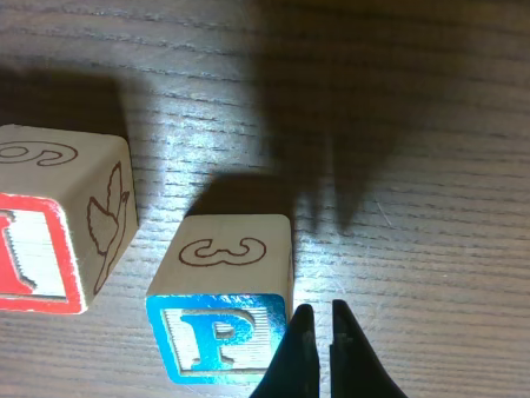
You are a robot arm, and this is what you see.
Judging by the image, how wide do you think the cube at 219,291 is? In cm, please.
3.2 cm
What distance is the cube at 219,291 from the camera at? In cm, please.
8.2 cm
